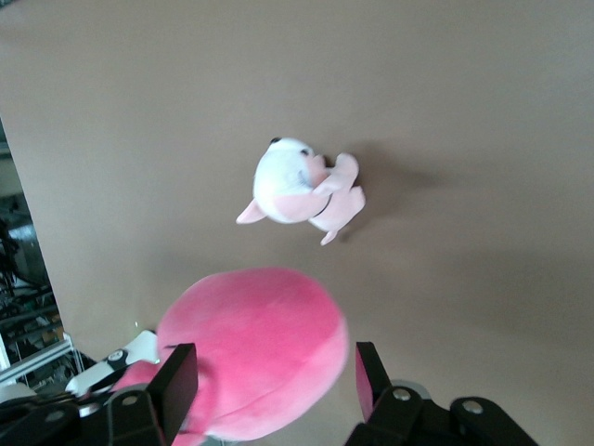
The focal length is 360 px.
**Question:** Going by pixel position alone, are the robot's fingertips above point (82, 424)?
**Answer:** Yes.

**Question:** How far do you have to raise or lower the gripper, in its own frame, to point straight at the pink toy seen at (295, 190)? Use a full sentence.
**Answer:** In gripper coordinates, the vertical correction needed to align with the pink toy seen at (295, 190) is 69 millimetres up.

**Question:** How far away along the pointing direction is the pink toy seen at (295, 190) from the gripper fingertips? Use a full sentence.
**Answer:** The fingertips would draw level with the pink toy seen at (295, 190) after a forward move of 296 millimetres.

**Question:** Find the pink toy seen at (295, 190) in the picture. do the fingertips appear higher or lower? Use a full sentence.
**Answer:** In the picture, the fingertips appear lower than the pink toy seen at (295, 190).

